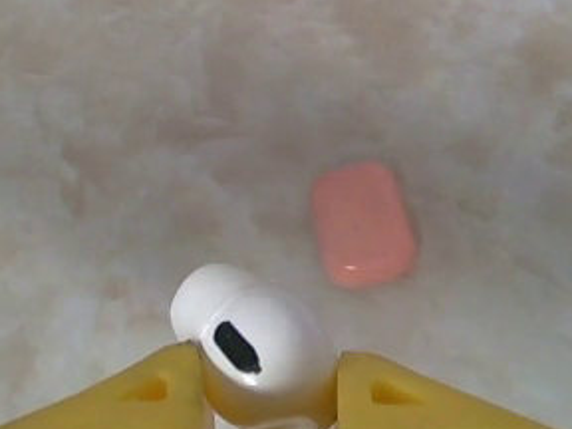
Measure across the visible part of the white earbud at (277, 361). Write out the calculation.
Physical span ≈ 1.4 cm
Endpoints: (204, 384), (331, 345)
Span in the image = sqrt((331 - 204)^2 + (384 - 345)^2) = 133 px
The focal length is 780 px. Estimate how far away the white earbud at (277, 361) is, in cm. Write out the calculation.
Distance = focal length * physical span / span in the image = 780 * 1.4 / 133 = 8.2 cm
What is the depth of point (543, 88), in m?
0.405
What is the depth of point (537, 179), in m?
0.377
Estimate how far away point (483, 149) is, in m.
0.393
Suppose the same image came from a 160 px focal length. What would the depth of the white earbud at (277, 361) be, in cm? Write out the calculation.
Distance = focal length * physical span / span in the image = 160 * 1.4 / 133 = 1.7 cm
